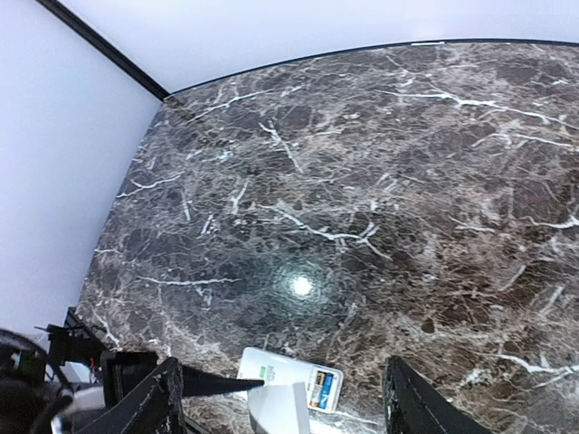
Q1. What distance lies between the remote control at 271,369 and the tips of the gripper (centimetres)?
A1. 29.7 centimetres.

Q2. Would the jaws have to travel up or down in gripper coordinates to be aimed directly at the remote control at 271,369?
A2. Down.

